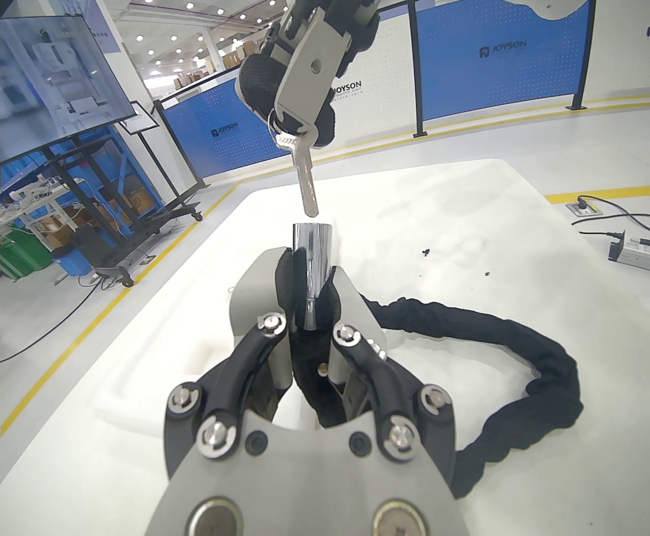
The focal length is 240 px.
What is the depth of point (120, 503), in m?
0.169
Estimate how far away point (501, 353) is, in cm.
19.7
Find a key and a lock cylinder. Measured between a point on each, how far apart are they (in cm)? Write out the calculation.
Key: pixel (305, 174), depth ~ 13.1 cm
Lock cylinder: pixel (311, 239), depth ~ 11.9 cm
Offset across the image ~ 3.7 cm
Depth offset = 13.1 - 11.9 = 1.2 cm
Distance = sqrt(offset across the image**2 + depth offset**2) = sqrt(3.7**2 + 1.2**2) = 3.9 cm
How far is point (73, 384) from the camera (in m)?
1.137
